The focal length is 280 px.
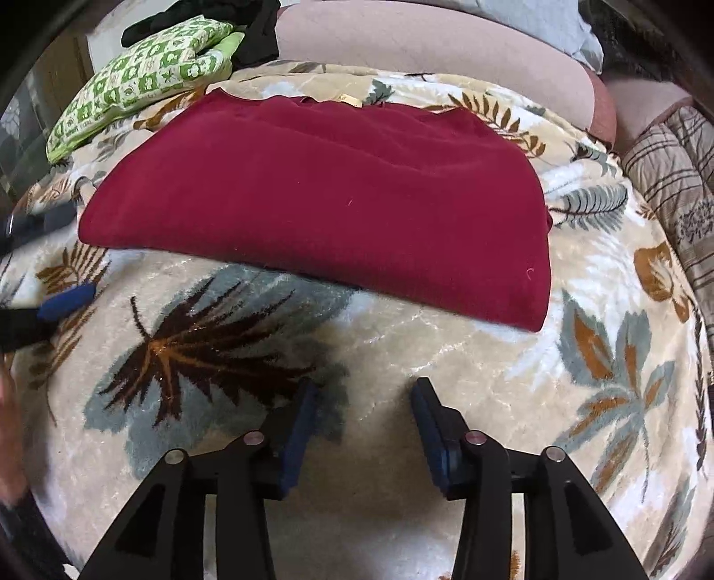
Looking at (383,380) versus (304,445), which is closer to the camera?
(304,445)

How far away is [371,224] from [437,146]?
0.355 feet

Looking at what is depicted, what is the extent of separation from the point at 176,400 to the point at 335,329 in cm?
9.0

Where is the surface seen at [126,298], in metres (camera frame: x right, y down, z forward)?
(-0.157, -0.013, 0.137)

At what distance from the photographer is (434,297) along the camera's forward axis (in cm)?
13.7

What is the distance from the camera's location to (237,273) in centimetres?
15.0

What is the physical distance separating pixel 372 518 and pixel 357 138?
0.767 ft

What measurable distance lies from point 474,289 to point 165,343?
168 millimetres

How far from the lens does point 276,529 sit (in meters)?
0.085

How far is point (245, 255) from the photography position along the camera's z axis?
5.82 inches

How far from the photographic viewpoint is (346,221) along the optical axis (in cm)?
13.6

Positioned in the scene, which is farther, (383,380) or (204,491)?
(383,380)

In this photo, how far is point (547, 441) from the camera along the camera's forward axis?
0.348ft

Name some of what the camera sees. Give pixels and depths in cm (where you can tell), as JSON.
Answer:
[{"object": "blanket", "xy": [379, 357], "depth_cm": 12.7}, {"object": "green-and-white patterned cloth", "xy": [143, 75]}, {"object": "red garment", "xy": [330, 191], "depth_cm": 14.1}, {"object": "small yellowish tag", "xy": [350, 101]}, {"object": "plaid quilt", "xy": [670, 178]}]

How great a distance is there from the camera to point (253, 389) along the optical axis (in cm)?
11.8

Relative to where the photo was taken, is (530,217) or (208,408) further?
(530,217)

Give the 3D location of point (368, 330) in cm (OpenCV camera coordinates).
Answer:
(0.5, 0.7, 13.4)

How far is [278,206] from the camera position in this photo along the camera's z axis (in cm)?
13.9
